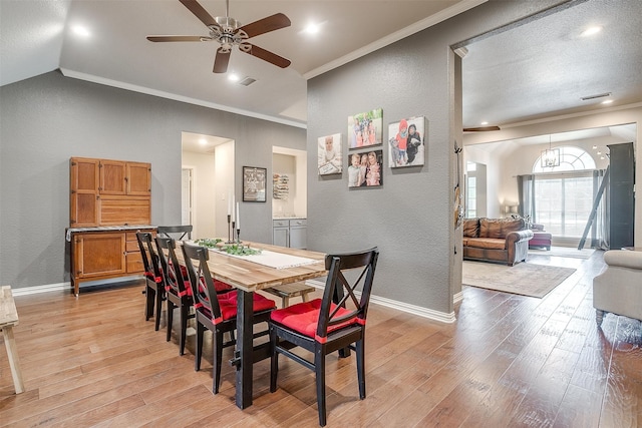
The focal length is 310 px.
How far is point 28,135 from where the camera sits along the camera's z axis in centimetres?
394

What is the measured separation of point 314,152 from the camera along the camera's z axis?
4.25m

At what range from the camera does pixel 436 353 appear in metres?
2.36

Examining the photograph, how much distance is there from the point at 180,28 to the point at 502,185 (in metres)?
10.6

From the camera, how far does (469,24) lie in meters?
2.82

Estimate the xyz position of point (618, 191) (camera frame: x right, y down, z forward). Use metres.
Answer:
(6.79, -0.50, 7.15)

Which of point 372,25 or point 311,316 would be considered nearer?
point 311,316

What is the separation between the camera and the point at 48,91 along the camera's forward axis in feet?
13.4

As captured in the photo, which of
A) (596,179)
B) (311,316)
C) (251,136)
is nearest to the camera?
(311,316)

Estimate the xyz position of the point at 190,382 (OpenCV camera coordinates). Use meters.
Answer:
(-0.83, 1.07, 1.98)

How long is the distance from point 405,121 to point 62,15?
11.3 ft

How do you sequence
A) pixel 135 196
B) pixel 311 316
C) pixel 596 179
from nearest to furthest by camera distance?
pixel 311 316 → pixel 135 196 → pixel 596 179

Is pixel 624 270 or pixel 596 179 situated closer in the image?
pixel 624 270

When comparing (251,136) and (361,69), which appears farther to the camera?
(251,136)

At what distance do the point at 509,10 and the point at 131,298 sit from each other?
16.0ft

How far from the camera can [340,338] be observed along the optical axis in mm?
1672

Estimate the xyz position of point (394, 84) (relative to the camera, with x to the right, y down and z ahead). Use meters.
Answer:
(0.79, -1.39, 3.36)

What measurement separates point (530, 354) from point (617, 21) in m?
3.37

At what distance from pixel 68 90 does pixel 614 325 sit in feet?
22.3

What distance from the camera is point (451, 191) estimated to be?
301 centimetres

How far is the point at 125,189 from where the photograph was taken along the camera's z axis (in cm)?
444

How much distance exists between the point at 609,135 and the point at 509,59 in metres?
7.34

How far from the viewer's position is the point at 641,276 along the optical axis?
8.15 feet
